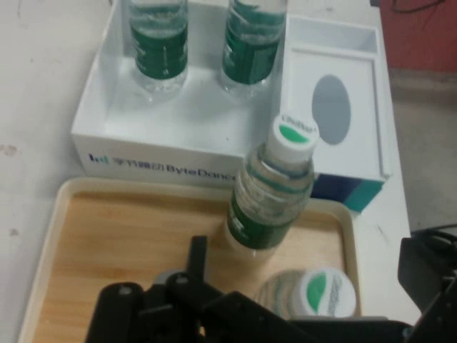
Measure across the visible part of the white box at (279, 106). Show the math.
Physical size ≈ 29.2 cm
Opposite edges: (87, 81), (384, 120)
Size in the image = sqrt((384 - 87)^2 + (120 - 81)^2) = 300 px
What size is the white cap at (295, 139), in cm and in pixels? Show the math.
Physical size ≈ 3.1 cm
Opposite edges: (268, 135), (316, 143)
Size in the image = sqrt((316 - 268)^2 + (143 - 135)^2) = 49 px
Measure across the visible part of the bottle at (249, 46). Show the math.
Physical size ≈ 5.5 cm
Opposite edges: (225, 44), (276, 50)
Size in the image = sqrt((276 - 225)^2 + (50 - 44)^2) = 51 px
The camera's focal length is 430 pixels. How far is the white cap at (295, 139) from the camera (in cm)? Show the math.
Depth = focal length * physical size / size in the image = 430 * 3.1 / 49 = 27.2 cm
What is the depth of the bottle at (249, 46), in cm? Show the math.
Depth = focal length * physical size / size in the image = 430 * 5.5 / 51 = 46.4 cm
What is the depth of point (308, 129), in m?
0.278
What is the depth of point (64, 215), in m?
0.427
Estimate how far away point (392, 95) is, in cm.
133.4
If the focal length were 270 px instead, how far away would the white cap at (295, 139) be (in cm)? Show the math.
Depth = focal length * physical size / size in the image = 270 * 3.1 / 49 = 17.1 cm
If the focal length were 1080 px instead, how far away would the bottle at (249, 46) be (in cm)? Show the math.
Depth = focal length * physical size / size in the image = 1080 * 5.5 / 51 = 116.5 cm
